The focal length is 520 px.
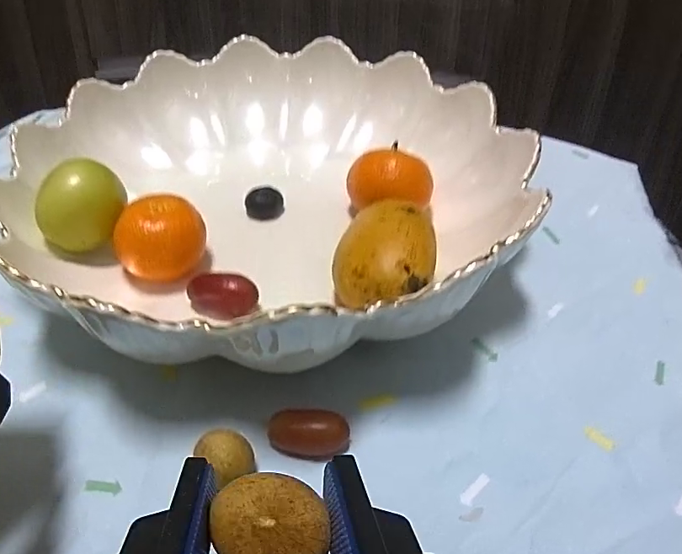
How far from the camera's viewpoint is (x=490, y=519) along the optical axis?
16.9cm

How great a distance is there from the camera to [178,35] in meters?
0.671

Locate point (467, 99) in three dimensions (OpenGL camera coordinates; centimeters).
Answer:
(7.9, 10.9, -30.1)

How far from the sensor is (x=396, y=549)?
0.082 metres

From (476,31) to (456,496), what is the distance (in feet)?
1.982

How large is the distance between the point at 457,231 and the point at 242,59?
205mm

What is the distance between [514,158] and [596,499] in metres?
0.166

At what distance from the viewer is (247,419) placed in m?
0.198

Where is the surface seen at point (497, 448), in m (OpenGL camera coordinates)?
(0.063, -0.066, -0.192)

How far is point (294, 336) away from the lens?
15.7 centimetres

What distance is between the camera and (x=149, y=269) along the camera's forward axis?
0.230 m

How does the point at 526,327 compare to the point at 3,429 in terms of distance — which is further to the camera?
the point at 526,327

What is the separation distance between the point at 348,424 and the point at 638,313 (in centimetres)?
17.5

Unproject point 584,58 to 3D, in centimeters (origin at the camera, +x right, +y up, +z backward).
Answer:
(32.9, 29.4, -59.7)

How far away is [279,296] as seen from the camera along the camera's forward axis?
24.3 cm

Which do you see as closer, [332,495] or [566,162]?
[332,495]

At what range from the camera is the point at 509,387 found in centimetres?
21.5

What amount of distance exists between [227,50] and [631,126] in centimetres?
57.5

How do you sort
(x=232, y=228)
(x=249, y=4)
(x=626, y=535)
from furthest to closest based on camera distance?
(x=249, y=4) > (x=232, y=228) > (x=626, y=535)

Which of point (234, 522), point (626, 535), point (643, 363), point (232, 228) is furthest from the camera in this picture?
point (232, 228)

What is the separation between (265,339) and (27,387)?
0.419ft

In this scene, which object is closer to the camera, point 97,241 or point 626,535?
point 626,535

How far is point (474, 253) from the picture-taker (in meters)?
0.229
